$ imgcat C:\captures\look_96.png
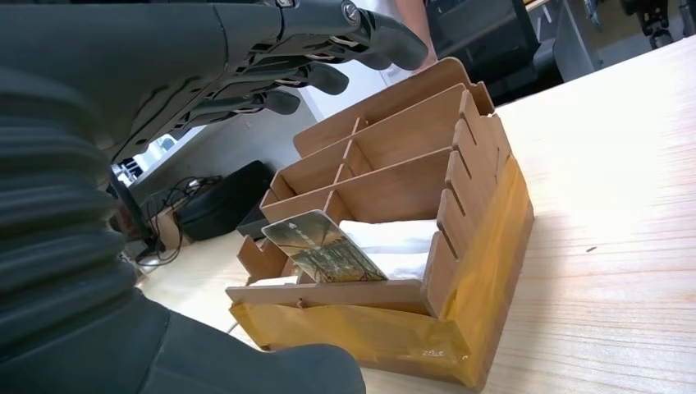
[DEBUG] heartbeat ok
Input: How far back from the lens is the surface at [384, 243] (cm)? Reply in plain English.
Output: Estimated at 22.9 centimetres.
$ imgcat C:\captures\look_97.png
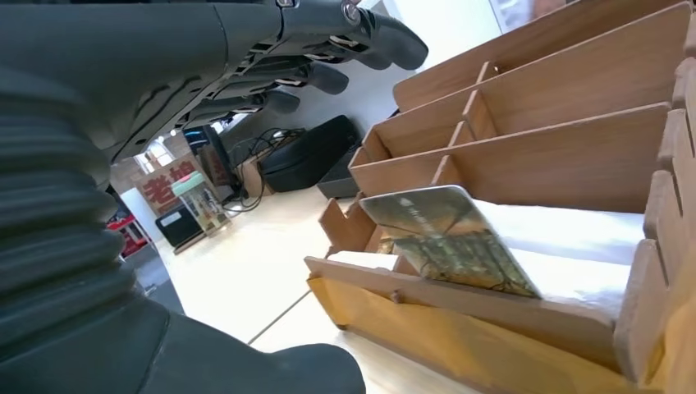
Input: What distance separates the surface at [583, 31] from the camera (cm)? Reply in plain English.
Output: Its depth is about 19.3 centimetres.
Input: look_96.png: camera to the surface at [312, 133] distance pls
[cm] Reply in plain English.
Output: The camera is 34.8 centimetres from the surface at [312, 133].
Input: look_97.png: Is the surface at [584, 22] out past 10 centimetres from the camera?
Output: yep
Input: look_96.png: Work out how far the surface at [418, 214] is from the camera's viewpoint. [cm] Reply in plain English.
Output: Roughly 23.8 centimetres.
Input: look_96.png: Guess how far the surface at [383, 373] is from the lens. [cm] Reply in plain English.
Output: About 22.9 centimetres.
